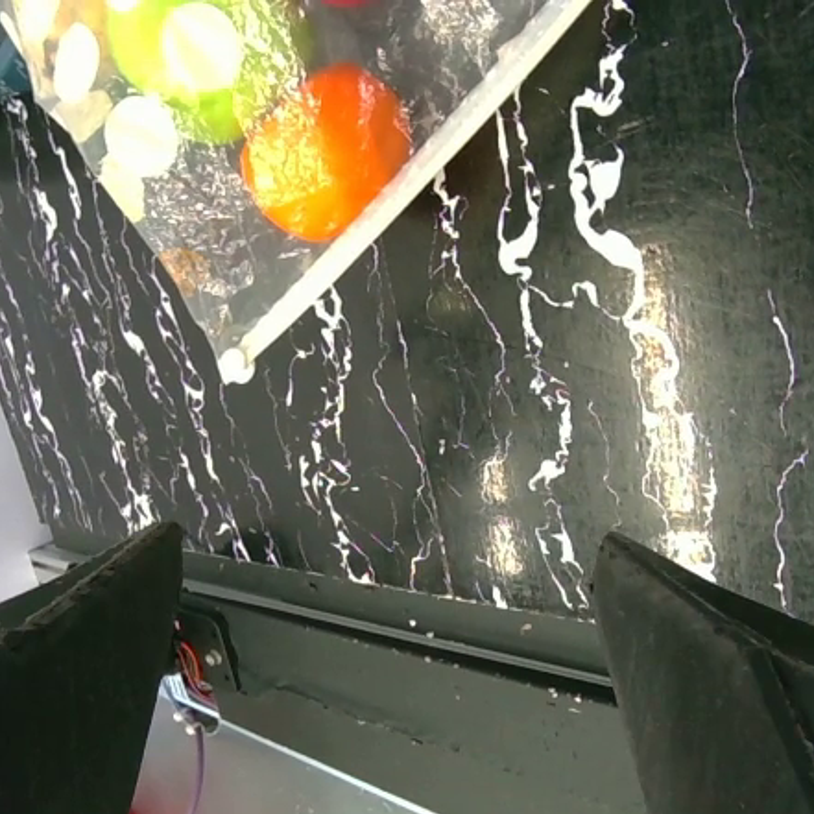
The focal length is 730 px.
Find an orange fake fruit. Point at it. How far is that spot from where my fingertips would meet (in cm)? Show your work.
Where the fingertips would meet: at (378, 545), depth ~ 14.9 cm
Orange fake fruit: at (316, 161), depth ~ 29.2 cm
Ahead = object depth - fingertip depth = 29.2 - 14.9 = 14.3 cm
Right of the fingertips ~ -2.7 cm
Down from the fingertips ~ -13.6 cm
Total distance = sqrt(ahead**2 + right**2 + down**2) = sqrt(14.3**2 + (-2.7)**2 + (-13.6)**2) = 19.9 cm
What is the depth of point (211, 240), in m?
0.310
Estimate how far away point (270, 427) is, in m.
0.473
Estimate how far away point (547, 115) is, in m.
0.288
